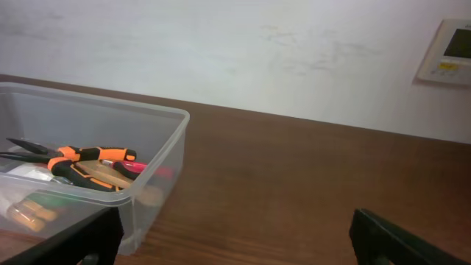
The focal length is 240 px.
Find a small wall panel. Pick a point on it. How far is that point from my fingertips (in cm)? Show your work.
Where the fingertips would meet: at (232, 219), depth ≈ 9.5 cm
Small wall panel: at (450, 51), depth ≈ 50.8 cm
Forward = object depth − fingertip depth = 50.8 − 9.5 = 41.3 cm
Right of the fingertips ≈ 46.5 cm
Down from the fingertips ≈ -20.6 cm
Straight-line distance = √(forward² + right² + down²) = √(41.3² + 46.5² + (-20.6)²) = 65.5 cm
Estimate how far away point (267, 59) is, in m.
0.59
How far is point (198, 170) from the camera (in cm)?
39.3
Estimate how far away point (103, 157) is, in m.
0.35
